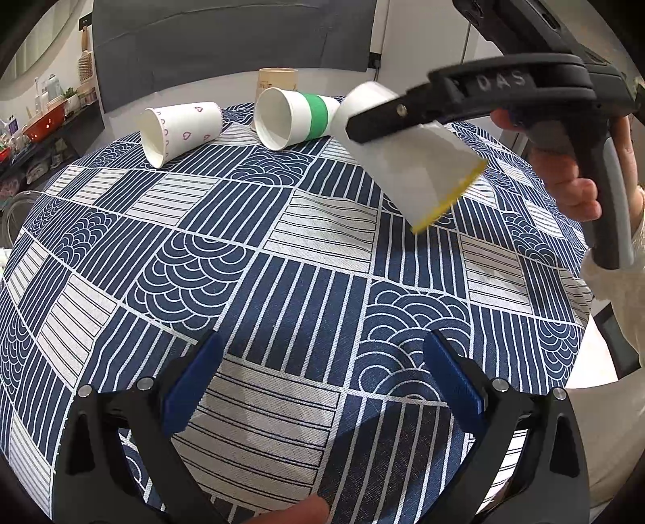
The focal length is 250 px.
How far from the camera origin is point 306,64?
0.78 metres

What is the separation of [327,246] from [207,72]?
93.3cm

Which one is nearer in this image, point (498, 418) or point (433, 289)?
point (498, 418)

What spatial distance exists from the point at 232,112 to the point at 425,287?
407 mm

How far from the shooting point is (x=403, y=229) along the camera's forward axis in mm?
190

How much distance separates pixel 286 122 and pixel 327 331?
22.9 centimetres

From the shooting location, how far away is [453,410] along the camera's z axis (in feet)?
0.24

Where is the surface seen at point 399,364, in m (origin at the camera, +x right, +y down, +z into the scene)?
(0.042, 0.055, 0.121)

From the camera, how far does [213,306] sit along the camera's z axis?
0.13 m

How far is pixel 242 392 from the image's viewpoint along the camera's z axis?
105 mm

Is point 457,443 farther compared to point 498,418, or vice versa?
point 457,443

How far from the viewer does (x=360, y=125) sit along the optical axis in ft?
0.39

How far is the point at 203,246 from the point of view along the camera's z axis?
16.0 centimetres

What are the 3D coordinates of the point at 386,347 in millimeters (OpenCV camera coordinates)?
(35, 46, 127)

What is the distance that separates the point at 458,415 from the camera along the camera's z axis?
68 mm

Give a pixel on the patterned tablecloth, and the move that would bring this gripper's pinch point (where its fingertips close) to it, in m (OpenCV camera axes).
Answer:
[283,249], offset (-0.025, -0.044, 0.034)

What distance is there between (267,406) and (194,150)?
0.948 feet

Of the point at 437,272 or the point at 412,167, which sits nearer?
the point at 412,167
